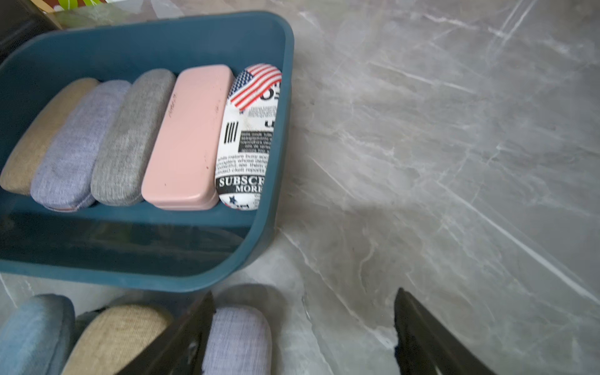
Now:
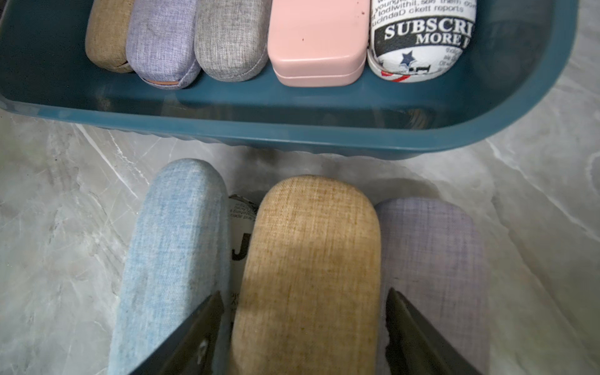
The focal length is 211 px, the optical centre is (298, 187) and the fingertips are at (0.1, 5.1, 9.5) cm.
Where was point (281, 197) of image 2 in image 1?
[96, 327]
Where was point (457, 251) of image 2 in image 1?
[243, 354]
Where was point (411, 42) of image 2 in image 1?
[233, 190]
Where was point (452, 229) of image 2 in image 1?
[243, 335]
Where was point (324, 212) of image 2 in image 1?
[123, 339]
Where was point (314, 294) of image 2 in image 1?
out of view
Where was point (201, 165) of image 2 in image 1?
[47, 311]
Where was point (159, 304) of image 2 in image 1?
out of view
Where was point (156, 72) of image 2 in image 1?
[53, 203]
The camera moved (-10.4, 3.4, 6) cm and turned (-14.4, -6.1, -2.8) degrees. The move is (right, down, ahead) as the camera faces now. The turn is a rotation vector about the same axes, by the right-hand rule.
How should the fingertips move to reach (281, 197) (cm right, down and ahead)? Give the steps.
In image 1: (96, 327)
Lens distortion: small
Corrected for the turn = (96, 327) rotated by (14.4, 6.1, 2.8) degrees = (149, 245)
Disparity in x = 149 - 281 = -132 px
Pixels from centre = 149 - 298 = -149 px
Depth = (focal length · move right - pixels from centre · move ahead) / disparity = (211 · (-10.4) - (-149) · 6) / (-132) = (-2194.4 - (-894)) / (-132) = -1300.4 / (-132) = 9.9 cm
Right of the camera = (x - centre x) · depth / focal length = (281 - 298) · 9.9 / 211 = -0.8 cm
Down from the camera = (y - centre y) · depth / focal length = (197 - 187) · 9.9 / 211 = 0.5 cm
Offset = (right, down, depth) - fingertips = (-0.8, 0.5, 9.9) - (0.1, 5.1, 9.5) = (-0.9, -4.6, 0.4) cm
Between the fingers? no
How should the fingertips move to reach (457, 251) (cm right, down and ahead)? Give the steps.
In image 1: (243, 354)
Lens distortion: small
Corrected for the turn = (243, 354) rotated by (14.4, 6.1, 2.8) degrees = (267, 277)
Disparity in x = 267 - 457 = -190 px
Pixels from centre = 267 - 298 = -31 px
Depth = (focal length · move right - pixels from centre · move ahead) / disparity = (211 · (-10.4) - (-31) · 6) / (-190) = (-2194.4 - (-186)) / (-190) = -2008.4 / (-190) = 10.6 cm
Right of the camera ≈ 8.0 cm
Down from the camera ≈ 3.0 cm
Offset = (right, down, depth) - fingertips = (8.0, 3.0, 10.6) - (0.1, 5.1, 9.5) = (7.9, -2.1, 1.1) cm
Between the fingers? no
